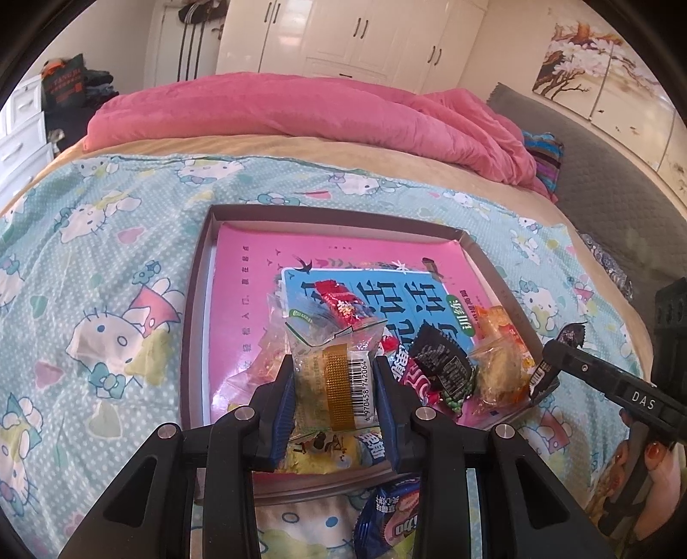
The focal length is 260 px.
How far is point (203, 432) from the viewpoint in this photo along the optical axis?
7.1 cm

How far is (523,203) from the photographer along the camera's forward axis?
70.7cm

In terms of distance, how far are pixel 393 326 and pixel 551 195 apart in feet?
5.41

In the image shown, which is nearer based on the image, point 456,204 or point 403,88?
point 456,204

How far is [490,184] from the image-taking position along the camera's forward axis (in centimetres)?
69.3

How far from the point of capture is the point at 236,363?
0.518ft

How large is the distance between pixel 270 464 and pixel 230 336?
0.12 metres

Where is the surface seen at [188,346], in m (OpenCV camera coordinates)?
(-0.088, 0.030, 0.136)

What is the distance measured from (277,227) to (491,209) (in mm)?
478

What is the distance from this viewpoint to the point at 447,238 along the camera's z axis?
315mm

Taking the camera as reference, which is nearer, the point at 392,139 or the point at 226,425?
the point at 226,425

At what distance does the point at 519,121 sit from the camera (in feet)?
4.11

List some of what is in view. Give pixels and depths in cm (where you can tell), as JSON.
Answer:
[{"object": "blue snack packet", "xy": [387, 520], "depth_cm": 9.8}, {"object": "Hello Kitty sheet", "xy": [86, 301]}, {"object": "shallow box", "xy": [196, 310], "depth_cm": 15.8}, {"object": "black-wrapped snack", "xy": [442, 366], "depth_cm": 17.3}, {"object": "pink quilt", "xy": [301, 112], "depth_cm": 44.7}, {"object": "clear-wrapped cake snack", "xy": [339, 374]}]

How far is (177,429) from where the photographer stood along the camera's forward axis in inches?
2.60

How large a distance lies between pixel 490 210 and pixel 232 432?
1.950 feet

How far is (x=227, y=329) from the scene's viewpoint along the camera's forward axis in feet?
0.56

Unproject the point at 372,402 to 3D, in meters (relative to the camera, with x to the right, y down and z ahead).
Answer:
(0.014, 0.045, 0.105)

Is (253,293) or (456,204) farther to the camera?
(456,204)
